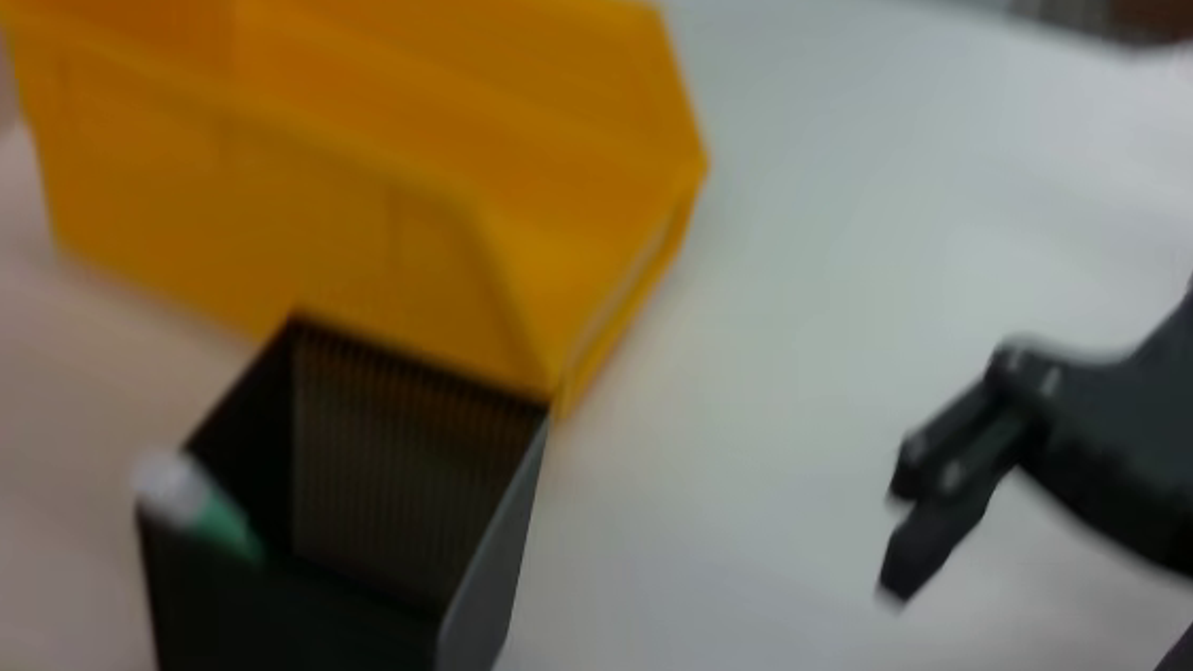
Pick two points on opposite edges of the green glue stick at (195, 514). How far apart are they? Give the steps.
True size ≈ 1.4 cm
Endpoints: (179, 532), (222, 488)
Apparent size = sqrt((222 - 179)^2 + (532 - 488)^2) = 62 px
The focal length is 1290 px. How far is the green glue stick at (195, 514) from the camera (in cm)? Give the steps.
Depth = focal length * true size / apparent size = 1290 * 1.4 / 62 = 29.1 cm
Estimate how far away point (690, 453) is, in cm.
45.1
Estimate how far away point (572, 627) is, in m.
0.389
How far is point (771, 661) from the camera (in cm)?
38.9
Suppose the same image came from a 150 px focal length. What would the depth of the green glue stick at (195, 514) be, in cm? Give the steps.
Depth = focal length * true size / apparent size = 150 * 1.4 / 62 = 3.4 cm
